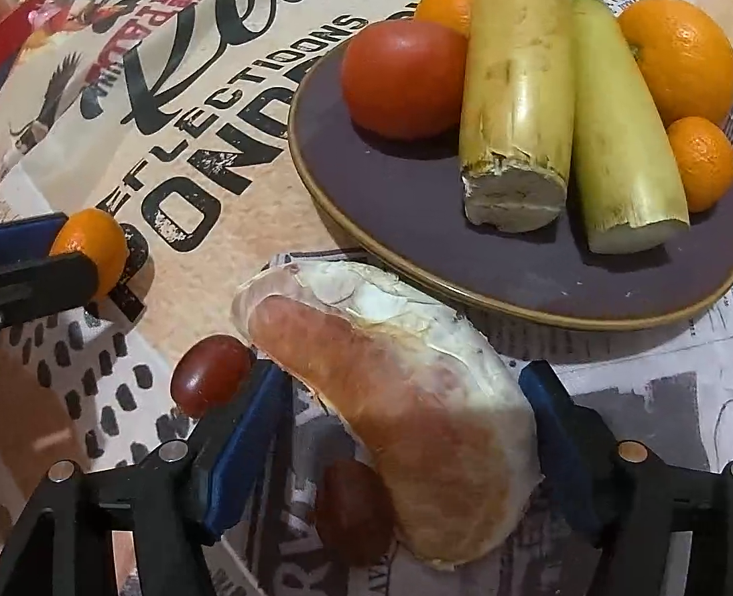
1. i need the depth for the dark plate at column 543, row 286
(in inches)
Around 4.3 inches.
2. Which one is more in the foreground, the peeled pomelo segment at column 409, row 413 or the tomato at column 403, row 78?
The peeled pomelo segment.
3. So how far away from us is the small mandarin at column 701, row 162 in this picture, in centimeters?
Around 10.3 centimeters.
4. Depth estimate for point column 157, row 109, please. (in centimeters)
Around 19.5 centimeters.
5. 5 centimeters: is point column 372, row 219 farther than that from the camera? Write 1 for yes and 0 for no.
1
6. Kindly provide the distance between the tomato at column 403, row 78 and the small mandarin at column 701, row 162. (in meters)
Around 0.110 meters.
